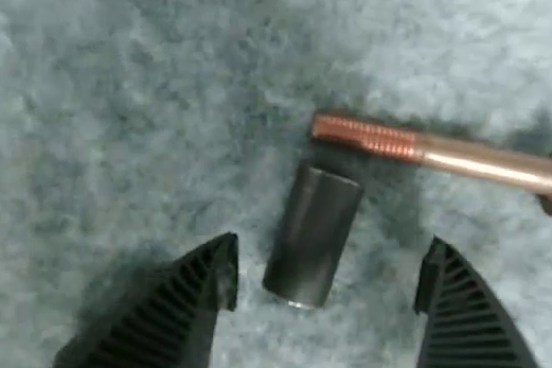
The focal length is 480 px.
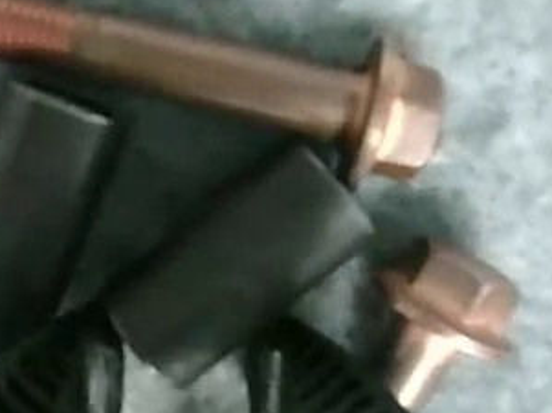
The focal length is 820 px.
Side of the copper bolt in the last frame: left.
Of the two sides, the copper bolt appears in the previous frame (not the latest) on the right.
